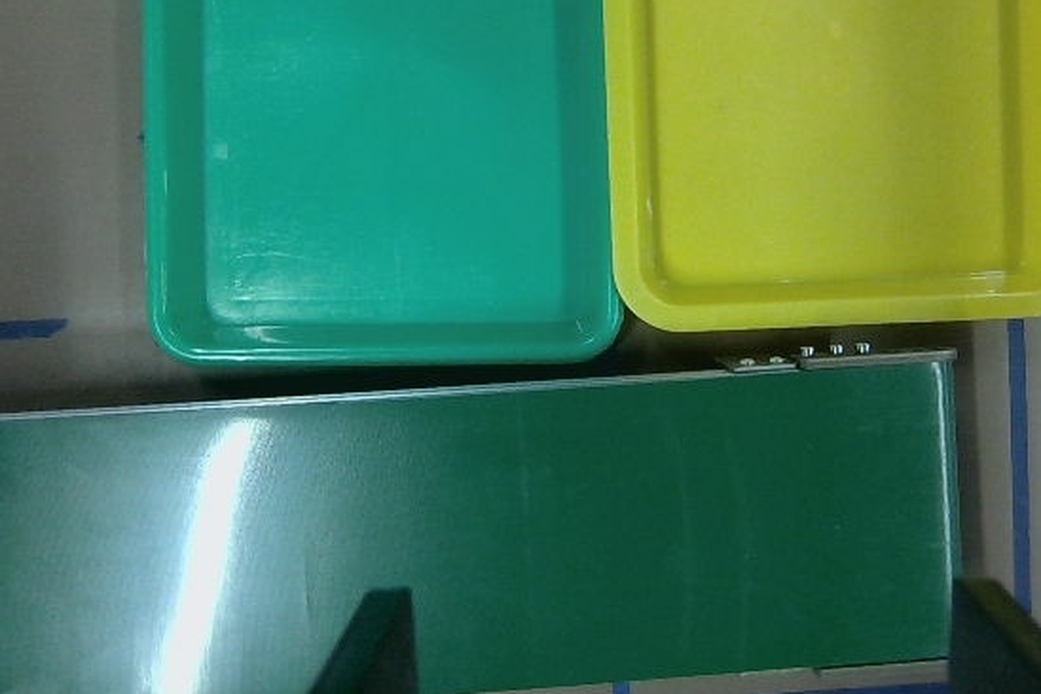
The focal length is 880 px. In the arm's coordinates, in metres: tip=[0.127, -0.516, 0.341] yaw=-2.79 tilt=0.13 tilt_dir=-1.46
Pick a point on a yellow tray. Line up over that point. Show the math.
Yellow tray: at (848, 76)
Spot straight below the gripper: (620, 422)
Offset right in the image ≈ 0.136 m
Offset up in the image ≈ 0.188 m
Image right, in the arm's axes = (cos(yaw), sin(yaw)) = (cos(-2.79), sin(-2.79)) = (-0.939, -0.344)
Image up, in the arm's axes = (-sin(yaw), cos(yaw)) = (0.344, -0.939)
Move = offset right × image right + offset up × image up = 0.136 × (-0.939, -0.344) + 0.188 × (0.344, -0.939) = (-0.063, -0.223) m
Goal = tip + move = (0.127, -0.516) + (-0.063, -0.223) = (0.064, -0.739) m
Length of the move = √((-0.063)² + (-0.223)²) = 0.232 m
Lined up to begin with (within 0.02 m)? 0.232 ≥ 0.02, so no
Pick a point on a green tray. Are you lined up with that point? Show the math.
Green tray: at (376, 116)
Spot straight below the gripper: (620, 422)
Offset right in the image ≈ -0.133 m
Offset up in the image ≈ 0.166 m
Image right, in the arm's axes = (cos(yaw), sin(yaw)) = (cos(-2.79), sin(-2.79)) = (-0.939, -0.344)
Image up, in the arm's axes = (-sin(yaw), cos(yaw)) = (0.344, -0.939)
Move = offset right × image right + offset up × image up = -0.133 × (-0.939, -0.344) + 0.166 × (0.344, -0.939) = (0.182, -0.110) m
Goal = tip + move = (0.127, -0.516) + (0.182, -0.110) = (0.309, -0.626) m
Length of the move = √(0.182² + (-0.110)²) = 0.213 m
Lined up (within 0.02 m)? 0.213 ≥ 0.02, so no
